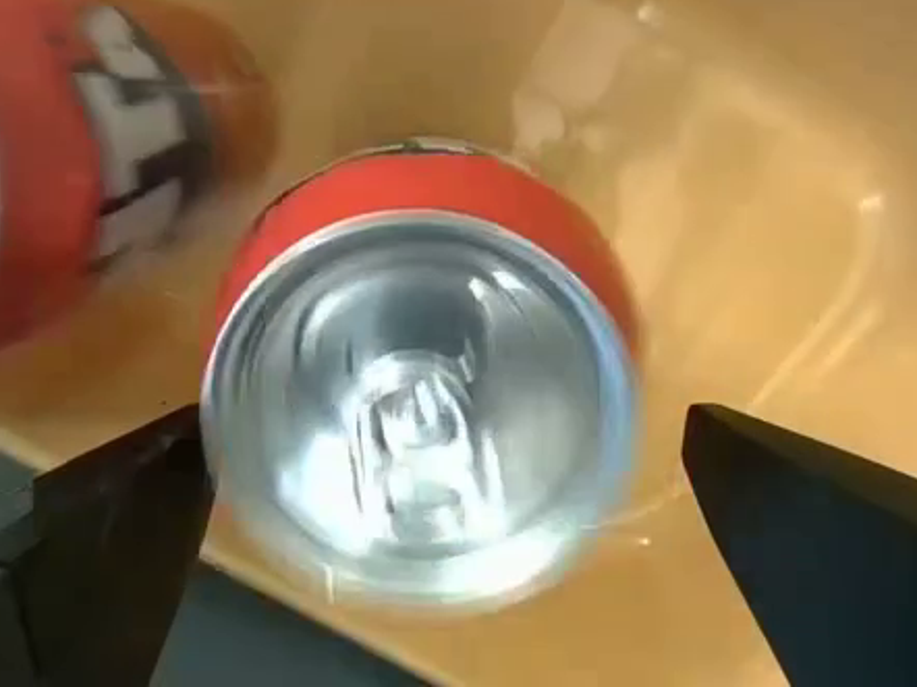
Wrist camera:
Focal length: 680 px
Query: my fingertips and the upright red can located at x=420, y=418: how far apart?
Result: The distance separating the upright red can located at x=420, y=418 from the fingertips is 0.029 metres.
